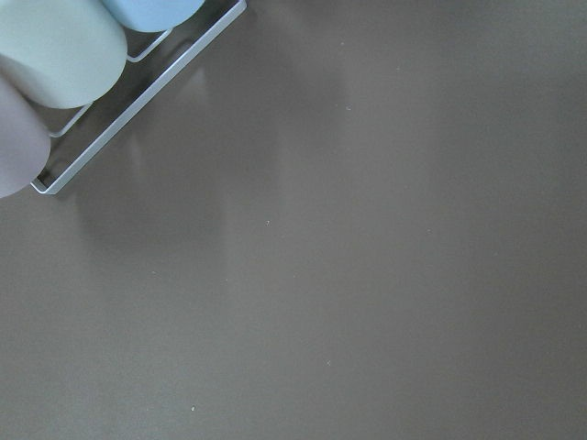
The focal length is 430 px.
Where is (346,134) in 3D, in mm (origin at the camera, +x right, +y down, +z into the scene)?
(42, -71, 342)

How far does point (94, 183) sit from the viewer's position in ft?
1.154

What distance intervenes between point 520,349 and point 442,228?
4.49 inches

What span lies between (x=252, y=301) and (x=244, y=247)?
44 millimetres

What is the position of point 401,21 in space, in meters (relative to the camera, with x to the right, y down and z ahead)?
(0.085, -0.160, 0.339)

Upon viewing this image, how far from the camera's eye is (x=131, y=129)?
0.350m

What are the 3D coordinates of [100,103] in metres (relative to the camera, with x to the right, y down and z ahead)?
(-0.158, -0.098, 0.349)

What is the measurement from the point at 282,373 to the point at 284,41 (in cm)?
26.8

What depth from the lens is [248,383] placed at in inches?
13.67

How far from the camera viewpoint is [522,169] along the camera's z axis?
0.336m

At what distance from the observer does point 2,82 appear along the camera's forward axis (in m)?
0.231

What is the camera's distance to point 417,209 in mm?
340

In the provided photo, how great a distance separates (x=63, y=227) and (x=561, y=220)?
15.82 inches

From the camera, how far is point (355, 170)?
1.121ft

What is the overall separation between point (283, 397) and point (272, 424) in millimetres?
24

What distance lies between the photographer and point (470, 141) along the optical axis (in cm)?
33.7

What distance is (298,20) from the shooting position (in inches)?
13.49

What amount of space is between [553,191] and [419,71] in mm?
141
